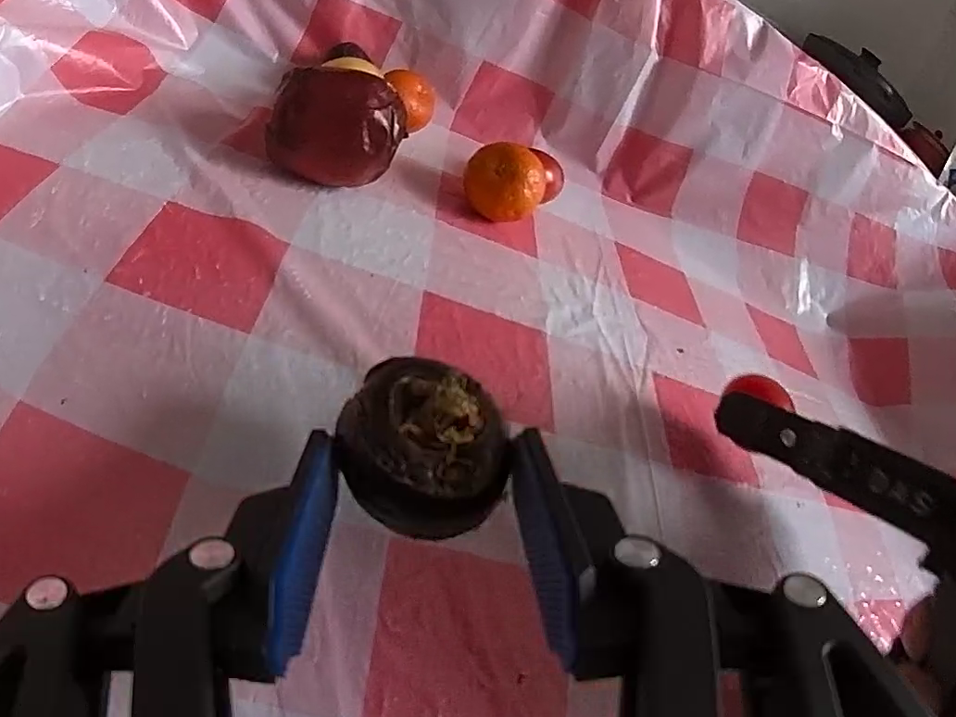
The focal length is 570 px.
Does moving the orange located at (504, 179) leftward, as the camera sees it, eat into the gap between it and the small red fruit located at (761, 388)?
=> no
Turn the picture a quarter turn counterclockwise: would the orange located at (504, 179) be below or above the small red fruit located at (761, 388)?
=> below
